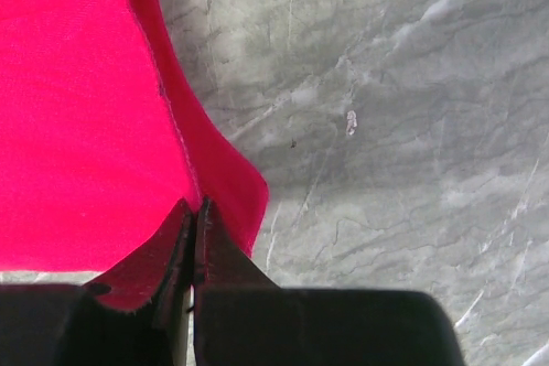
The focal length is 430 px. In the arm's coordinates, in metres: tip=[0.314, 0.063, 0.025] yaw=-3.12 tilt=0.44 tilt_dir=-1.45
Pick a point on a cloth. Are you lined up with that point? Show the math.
Cloth: pixel (31, 128)
Where the gripper would land: (200, 189)
Error right in the image ≈ -0.058 m
Error up in the image ≈ 0.024 m
Image right, in the arm's axes = (cos(yaw), sin(yaw)) = (cos(-3.12), sin(-3.12)) = (-1.000, -0.022)
Image up, in the arm's axes = (-sin(yaw), cos(yaw)) = (0.022, -1.000)
Move = error right · image right + error up · image up = -0.058 · (-1.000, -0.022) + 0.024 · (0.022, -1.000) = (0.059, -0.023) m
Goal = tip + move = (0.314, 0.063) + (0.059, -0.023) = (0.373, 0.040) m
Distance to move = √(0.059² + (-0.023)²) = 0.063 m
Lined up (within 0.02 m)? 0.063 ≥ 0.02, so no
